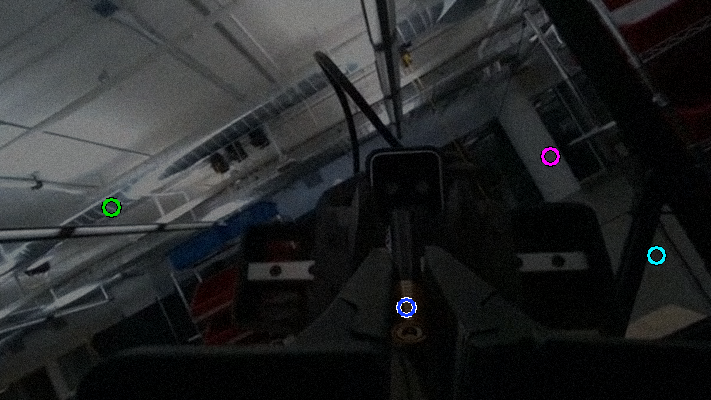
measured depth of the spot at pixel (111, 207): 3.81 metres.
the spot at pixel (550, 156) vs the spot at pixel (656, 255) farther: The spot at pixel (550, 156).
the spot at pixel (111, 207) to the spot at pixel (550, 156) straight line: 4.82 metres.
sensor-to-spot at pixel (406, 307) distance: 0.09 metres.
